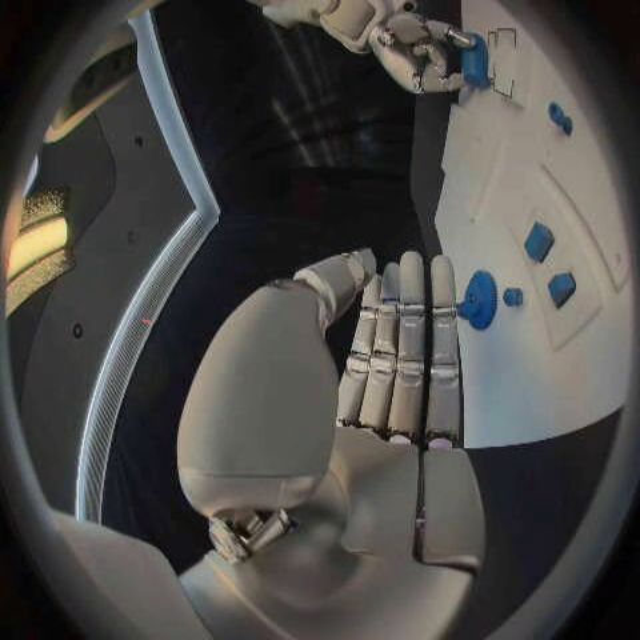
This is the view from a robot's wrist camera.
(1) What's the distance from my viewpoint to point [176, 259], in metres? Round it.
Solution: 1.09 m
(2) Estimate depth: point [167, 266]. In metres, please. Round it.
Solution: 1.04 m
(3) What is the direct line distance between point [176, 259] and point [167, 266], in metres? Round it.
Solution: 0.09 m
